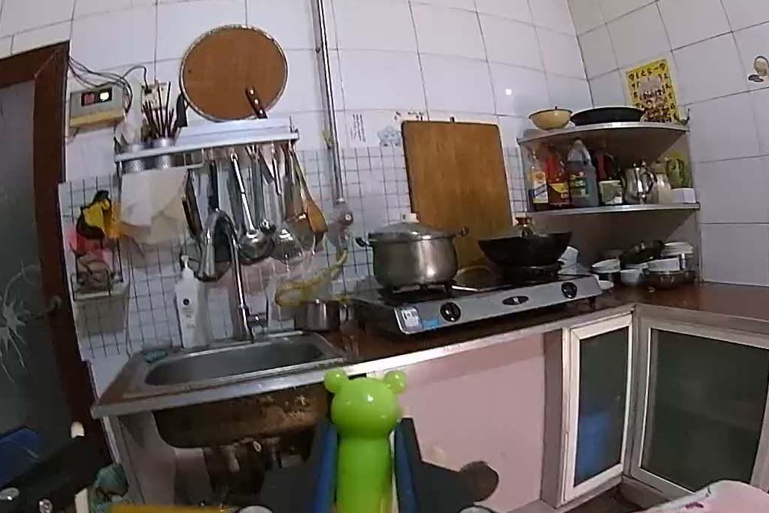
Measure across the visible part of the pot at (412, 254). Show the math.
Actual span ≈ 18.7 cm
Edges: (410, 218), (416, 285)
Apparent span = √((416 − 410)² + (285 − 218)²) = 67 px
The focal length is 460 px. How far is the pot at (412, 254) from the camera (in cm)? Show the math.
Distance = focal length × actual span ÷ apparent span = 460 × 18.7 ÷ 67 = 128.4 cm
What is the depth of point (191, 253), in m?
1.359
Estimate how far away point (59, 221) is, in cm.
124.2
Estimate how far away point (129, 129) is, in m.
1.249
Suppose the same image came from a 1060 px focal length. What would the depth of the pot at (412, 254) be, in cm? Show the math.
Distance = focal length × actual span ÷ apparent span = 1060 × 18.7 ÷ 67 = 295.9 cm
